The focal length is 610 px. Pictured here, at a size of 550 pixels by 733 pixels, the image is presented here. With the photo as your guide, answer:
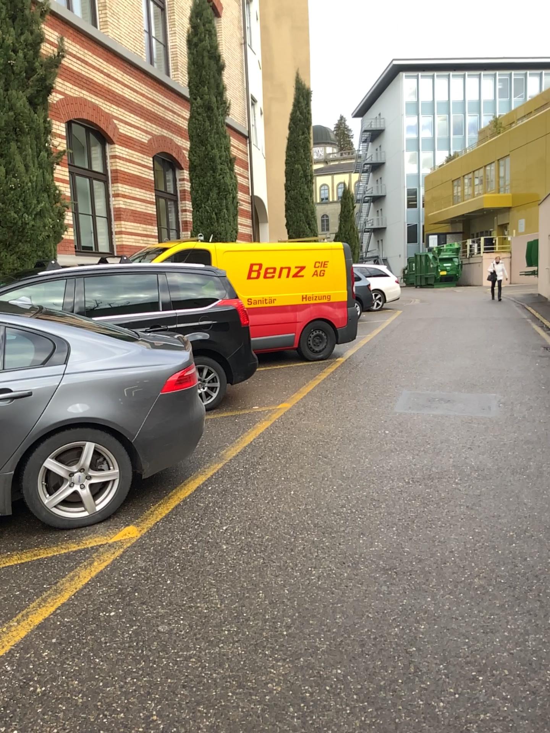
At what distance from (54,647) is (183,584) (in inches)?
26.4

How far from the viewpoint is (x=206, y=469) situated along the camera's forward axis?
15.3 ft

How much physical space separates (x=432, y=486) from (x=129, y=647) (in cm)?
238

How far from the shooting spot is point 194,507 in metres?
3.98

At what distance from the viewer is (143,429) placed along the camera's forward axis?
3861 millimetres

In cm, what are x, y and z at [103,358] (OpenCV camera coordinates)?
(-113, 0, 403)

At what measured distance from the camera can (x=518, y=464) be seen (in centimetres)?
445

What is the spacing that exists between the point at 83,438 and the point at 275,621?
5.51ft

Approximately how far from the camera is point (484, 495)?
3.98 m

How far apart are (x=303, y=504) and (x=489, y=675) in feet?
5.96

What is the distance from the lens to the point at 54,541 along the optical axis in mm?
3521

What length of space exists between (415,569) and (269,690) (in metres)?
1.12

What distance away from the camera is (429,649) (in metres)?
2.45

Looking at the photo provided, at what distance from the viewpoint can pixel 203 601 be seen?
2.86 m

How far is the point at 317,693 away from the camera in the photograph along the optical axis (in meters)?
2.23

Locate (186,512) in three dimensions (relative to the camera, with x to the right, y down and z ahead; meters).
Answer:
(-0.56, 0.99, 3.89)

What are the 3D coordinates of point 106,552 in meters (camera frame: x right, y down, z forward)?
(-0.93, 1.08, 3.38)

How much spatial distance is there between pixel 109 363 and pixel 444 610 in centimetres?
244
